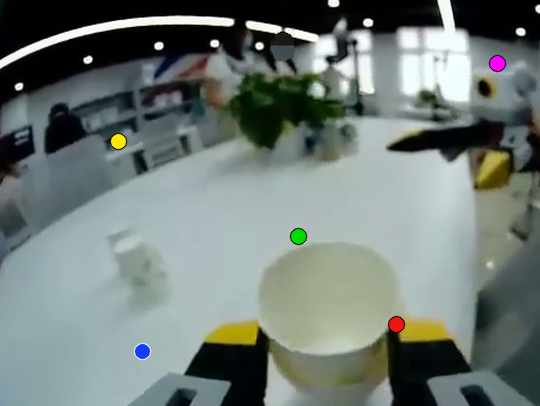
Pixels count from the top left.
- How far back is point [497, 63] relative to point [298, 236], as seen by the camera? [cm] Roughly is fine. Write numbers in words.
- Two hundred thirty-six centimetres.
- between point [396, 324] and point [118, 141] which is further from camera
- Point [118, 141].
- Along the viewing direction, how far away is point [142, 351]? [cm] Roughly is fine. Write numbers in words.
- Twenty-two centimetres.
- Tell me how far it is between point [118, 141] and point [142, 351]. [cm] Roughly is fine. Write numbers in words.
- Five hundred thirteen centimetres.
